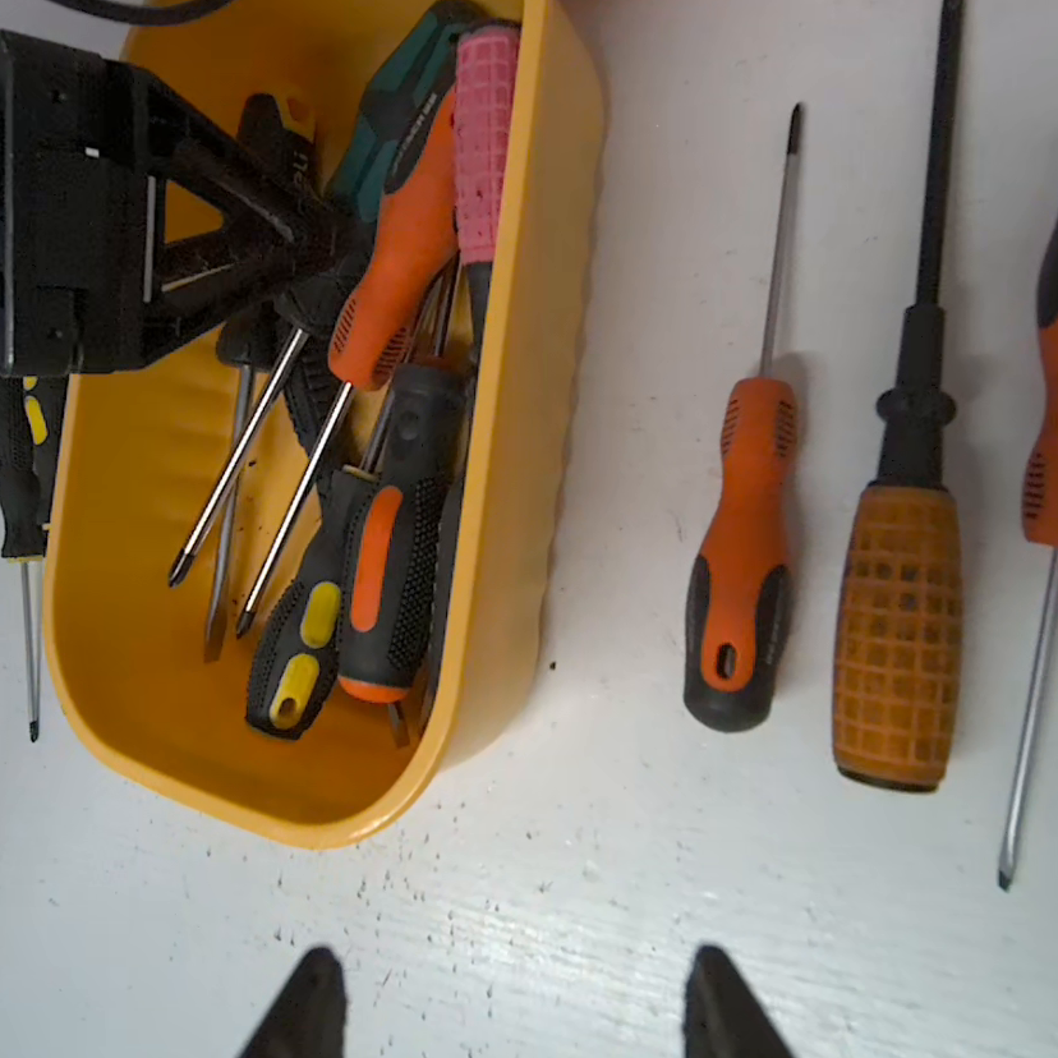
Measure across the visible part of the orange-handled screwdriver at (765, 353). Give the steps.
Physical size ≈ 15.6 cm
Edge pixels: (726, 731), (791, 114)
Size in the image = √((791 − 726)² + (731 − 114)²) = 620 px
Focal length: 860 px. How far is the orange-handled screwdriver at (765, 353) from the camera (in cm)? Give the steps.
Distance = focal length × physical size / size in the image = 860 × 15.6 / 620 = 21.6 cm
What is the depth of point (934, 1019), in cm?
20.3
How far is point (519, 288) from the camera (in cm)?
20.6
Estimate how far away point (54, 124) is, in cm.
18.0
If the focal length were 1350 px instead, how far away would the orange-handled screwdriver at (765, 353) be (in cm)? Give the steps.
Distance = focal length × physical size / size in the image = 1350 × 15.6 / 620 = 34.0 cm
